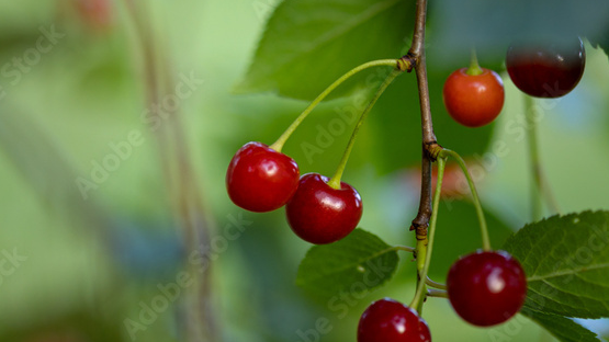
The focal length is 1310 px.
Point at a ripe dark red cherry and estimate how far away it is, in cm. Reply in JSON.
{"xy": [547, 68], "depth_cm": 31.4}
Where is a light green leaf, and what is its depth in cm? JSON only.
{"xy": [593, 263], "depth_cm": 31.6}
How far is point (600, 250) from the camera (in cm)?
31.7
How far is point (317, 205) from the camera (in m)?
0.33
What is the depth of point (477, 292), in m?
0.29
